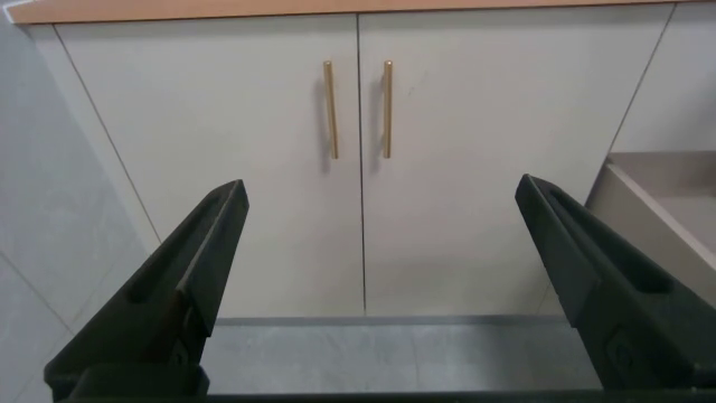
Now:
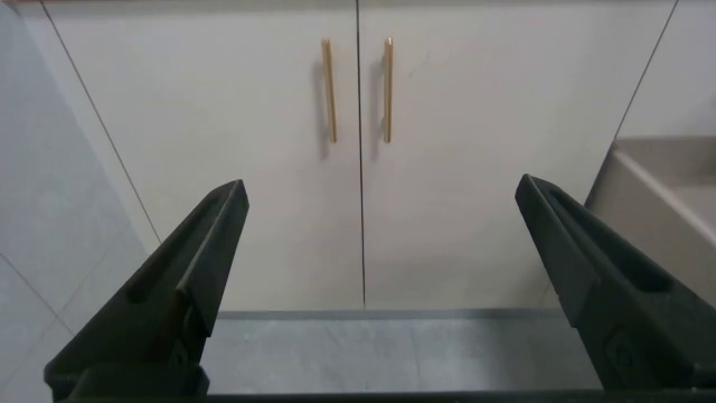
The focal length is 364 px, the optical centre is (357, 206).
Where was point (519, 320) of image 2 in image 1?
[517, 326]
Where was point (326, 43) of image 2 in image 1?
[327, 64]
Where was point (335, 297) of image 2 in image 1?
[336, 304]
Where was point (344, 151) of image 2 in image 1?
[344, 165]
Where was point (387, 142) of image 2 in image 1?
[387, 158]
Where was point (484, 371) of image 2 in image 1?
[483, 375]
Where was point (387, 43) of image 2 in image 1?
[387, 65]
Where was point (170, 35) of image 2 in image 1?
[176, 55]
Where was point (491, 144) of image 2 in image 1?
[488, 158]
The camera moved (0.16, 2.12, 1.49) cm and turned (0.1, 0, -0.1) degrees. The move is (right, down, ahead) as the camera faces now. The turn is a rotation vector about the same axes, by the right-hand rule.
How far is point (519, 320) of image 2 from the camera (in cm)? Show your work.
Same point in image 1: (517, 326)
Lens distortion: small
Corrected for the turn = (517, 326) rotated by (-0.1, 0, 0.1) degrees = (517, 327)
Parallax in y = 327 - 320 = 7 px, too small to triangulate
Estimated depth ≈ 90.8 cm
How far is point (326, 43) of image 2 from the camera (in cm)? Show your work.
Same point in image 1: (327, 64)
Lens distortion: small
Corrected for the turn = (327, 64) rotated by (-0.1, 0, 0.1) degrees = (327, 65)
Parallax in y = 65 - 43 = 22 px
Pixels from centre = 65 - 206 = -141 px
Depth = (focal length * move down - pixels from centre * move ahead) / parallax = (364 * 2.12 - (-141) * 1.49) / 22 = (771.68 - (-210.09)) / 22 = 981.77 / 22 = 44.6 cm
